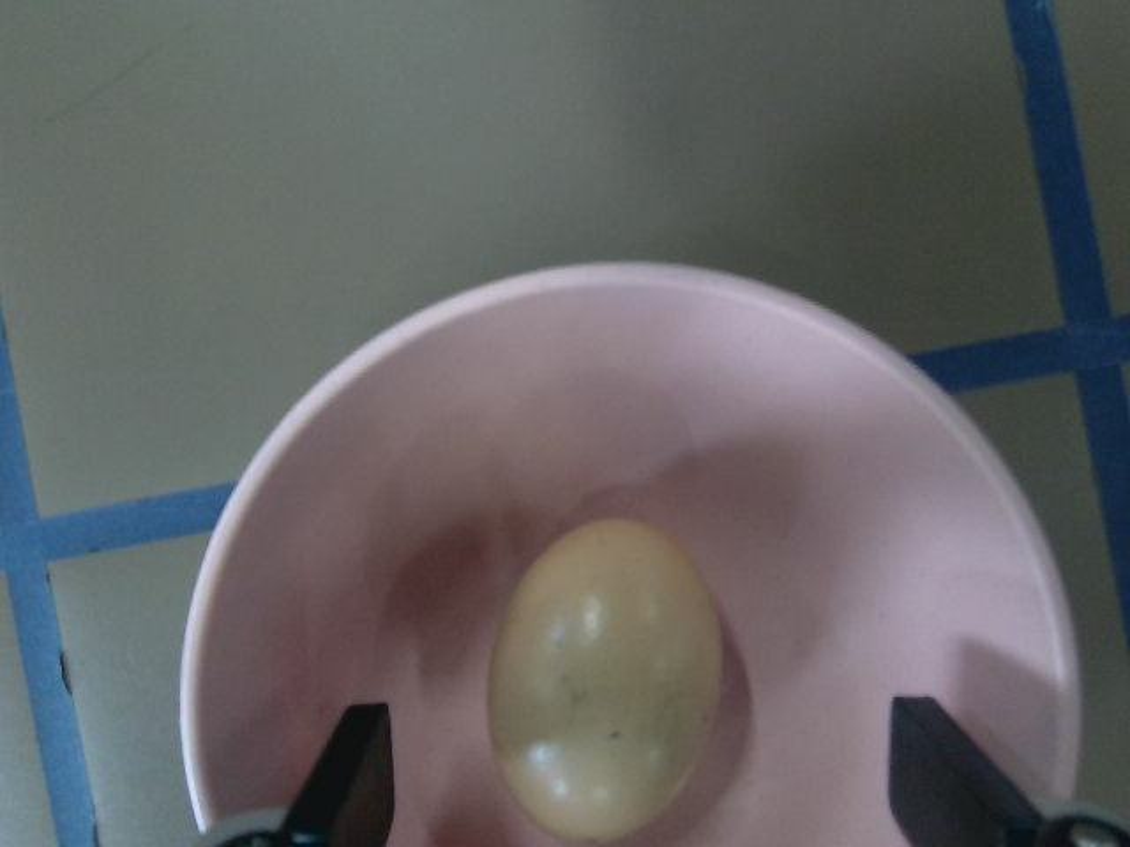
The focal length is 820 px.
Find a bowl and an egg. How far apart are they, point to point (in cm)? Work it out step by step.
Bowl: pixel (866, 542), depth ≈ 14.9 cm
Egg: pixel (606, 660), depth ≈ 14.6 cm
Offset across the image ≈ 5.2 cm
Depth offset = 14.9 − 14.6 = 0.3 cm
Distance = √(offset across the image² + depth offset²) = √(5.2² + 0.3²) = 5.2 cm
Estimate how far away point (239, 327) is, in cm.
18.1
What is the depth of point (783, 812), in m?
0.159
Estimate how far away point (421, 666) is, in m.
0.167
